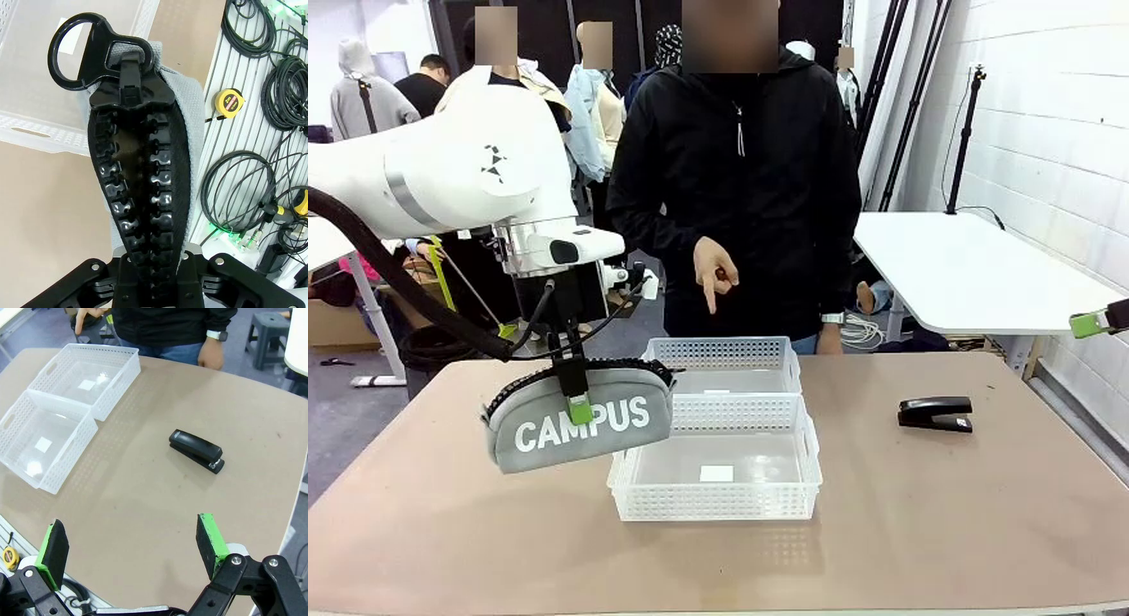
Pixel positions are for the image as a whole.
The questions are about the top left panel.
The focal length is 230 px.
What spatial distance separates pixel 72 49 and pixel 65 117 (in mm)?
97

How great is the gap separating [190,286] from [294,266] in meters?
0.86

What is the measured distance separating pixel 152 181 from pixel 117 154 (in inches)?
0.69

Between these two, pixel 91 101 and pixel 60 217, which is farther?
pixel 60 217

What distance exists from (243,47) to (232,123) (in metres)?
0.19

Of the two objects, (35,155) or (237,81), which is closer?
(35,155)

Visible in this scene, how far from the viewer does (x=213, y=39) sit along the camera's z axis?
13.25 inches

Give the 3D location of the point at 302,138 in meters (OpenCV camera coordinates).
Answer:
(0.464, -0.050, 0.620)

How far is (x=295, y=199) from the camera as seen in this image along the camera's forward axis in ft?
2.14

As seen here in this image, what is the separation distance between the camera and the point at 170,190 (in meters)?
0.09

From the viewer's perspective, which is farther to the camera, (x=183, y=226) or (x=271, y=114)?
(x=271, y=114)

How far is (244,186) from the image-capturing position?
0.60 metres

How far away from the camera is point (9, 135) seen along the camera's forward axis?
23.0 centimetres

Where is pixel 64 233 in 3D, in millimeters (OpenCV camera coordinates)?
(-150, 135, 357)

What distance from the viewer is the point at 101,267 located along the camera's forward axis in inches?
3.96

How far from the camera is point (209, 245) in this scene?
603mm

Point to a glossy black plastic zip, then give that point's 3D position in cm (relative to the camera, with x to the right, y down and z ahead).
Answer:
(135, 192), at (-0.7, 1.6, 9.3)

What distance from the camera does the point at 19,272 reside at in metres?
0.35
